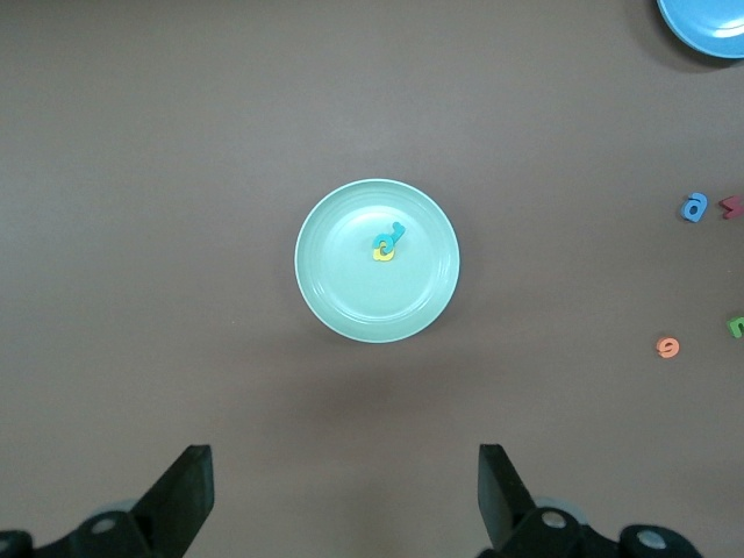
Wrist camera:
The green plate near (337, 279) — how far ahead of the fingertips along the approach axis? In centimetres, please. 39.8 cm.
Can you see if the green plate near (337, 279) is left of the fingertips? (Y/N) Y.
